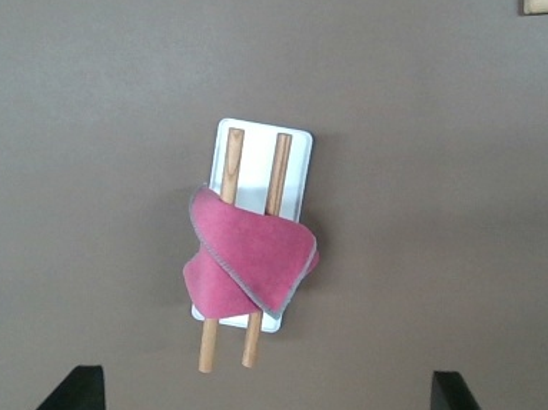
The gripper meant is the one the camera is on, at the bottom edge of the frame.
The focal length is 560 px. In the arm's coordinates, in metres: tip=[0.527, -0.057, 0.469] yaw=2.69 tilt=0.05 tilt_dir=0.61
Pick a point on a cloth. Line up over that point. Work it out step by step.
Cloth: pixel (252, 259)
Going straight down, the gripper lands at: (305, 193)
Gap right in the image ≈ -0.047 m
Gap up in the image ≈ -0.045 m
Image right, in the arm's axes = (cos(yaw), sin(yaw)) = (cos(2.69), sin(2.69)) = (-0.900, 0.436)
Image up, in the arm's axes = (-sin(yaw), cos(yaw)) = (-0.436, -0.900)
Move = gap right · image right + gap up · image up = -0.047 · (-0.900, 0.436) + (-0.045) · (-0.436, -0.900) = (0.062, 0.020) m
New position = tip + move = (0.527, -0.057) + (0.062, 0.020) = (0.589, -0.037) m
Distance to move = √(0.062² + 0.020²) = 0.065 m
Lined up to begin with (within 0.02 m)? 0.065 ≥ 0.02, so no
